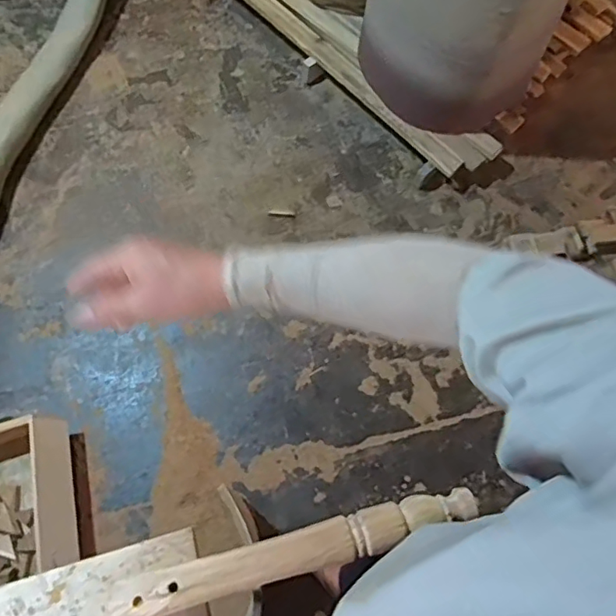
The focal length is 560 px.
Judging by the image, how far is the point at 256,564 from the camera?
0.59 metres

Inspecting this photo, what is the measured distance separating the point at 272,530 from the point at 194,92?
4.793 ft

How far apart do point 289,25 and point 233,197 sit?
0.73 metres

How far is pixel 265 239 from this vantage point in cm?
179.7

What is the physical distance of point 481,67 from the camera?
1492 mm

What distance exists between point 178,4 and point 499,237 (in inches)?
59.80

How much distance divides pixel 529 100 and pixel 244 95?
1027 mm

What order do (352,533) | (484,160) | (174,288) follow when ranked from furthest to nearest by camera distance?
(484,160) > (352,533) > (174,288)

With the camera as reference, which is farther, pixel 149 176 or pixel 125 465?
pixel 149 176

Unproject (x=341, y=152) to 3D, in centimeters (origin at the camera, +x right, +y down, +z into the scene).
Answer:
(11.9, -55.5, 192.2)

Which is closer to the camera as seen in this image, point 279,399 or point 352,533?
point 352,533

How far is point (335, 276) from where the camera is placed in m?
0.50

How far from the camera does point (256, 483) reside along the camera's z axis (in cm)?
155.1

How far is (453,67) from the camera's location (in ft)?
5.01

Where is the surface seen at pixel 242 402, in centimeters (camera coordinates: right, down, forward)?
(-18.5, 25.9, 161.7)

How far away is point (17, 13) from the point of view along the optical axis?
6.738 feet

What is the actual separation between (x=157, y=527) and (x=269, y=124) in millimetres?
1304

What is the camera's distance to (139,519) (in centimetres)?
148.0

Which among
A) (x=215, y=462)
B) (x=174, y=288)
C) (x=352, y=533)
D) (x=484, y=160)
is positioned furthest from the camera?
(x=484, y=160)

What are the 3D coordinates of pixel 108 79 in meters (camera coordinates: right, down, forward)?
(-0.742, -0.854, 1.985)

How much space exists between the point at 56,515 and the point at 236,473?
1.441ft

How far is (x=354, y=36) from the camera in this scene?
6.276ft
